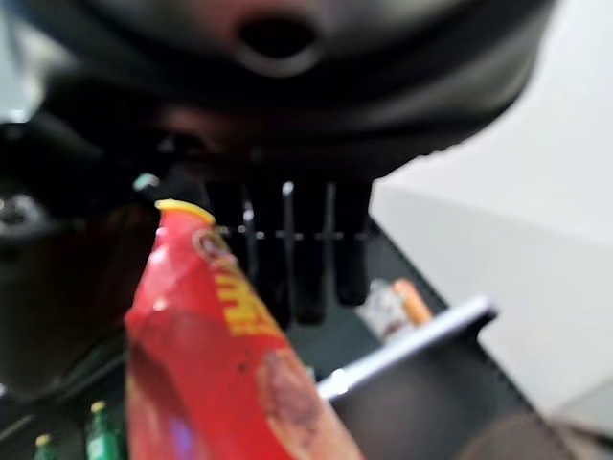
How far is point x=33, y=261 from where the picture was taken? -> 5.3 cm
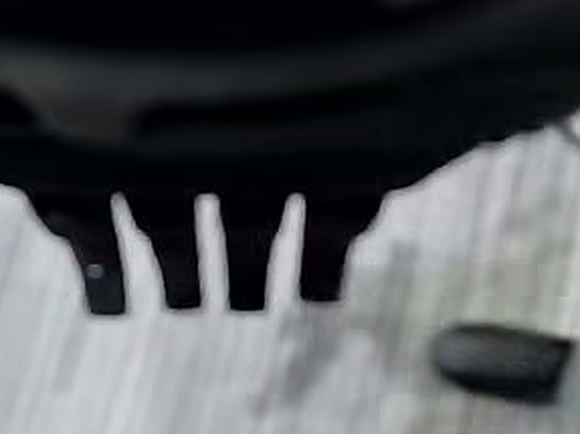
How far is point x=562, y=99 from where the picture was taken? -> 7.0 cm
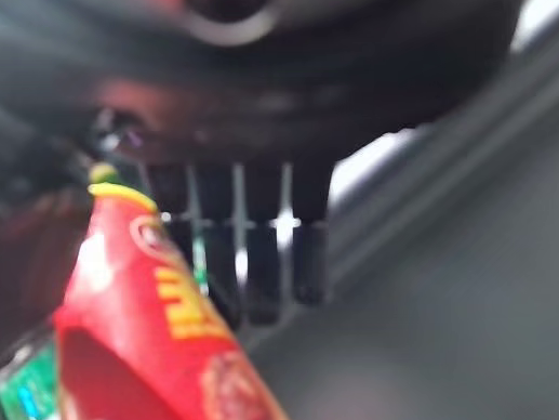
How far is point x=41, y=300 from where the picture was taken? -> 6.6 cm
